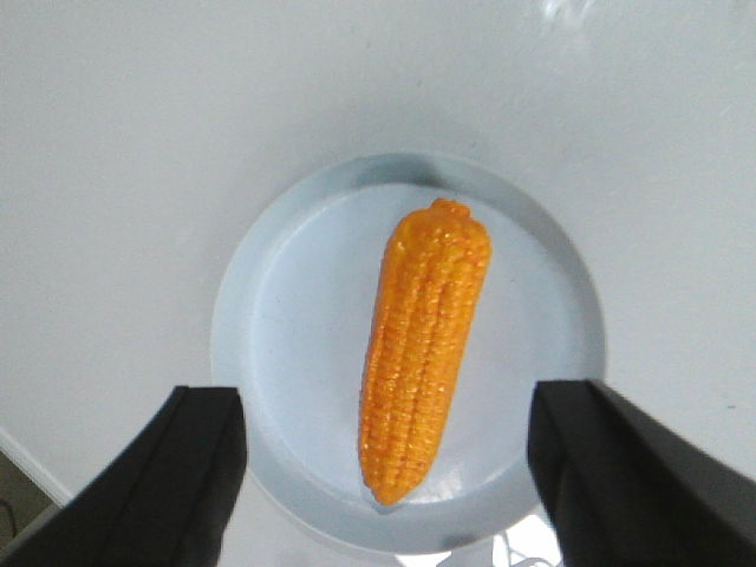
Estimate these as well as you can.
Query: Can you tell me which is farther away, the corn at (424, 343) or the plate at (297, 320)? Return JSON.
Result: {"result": "plate"}
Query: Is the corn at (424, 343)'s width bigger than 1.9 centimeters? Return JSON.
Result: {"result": true}
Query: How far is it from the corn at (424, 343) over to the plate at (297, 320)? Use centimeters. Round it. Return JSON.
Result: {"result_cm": 8}
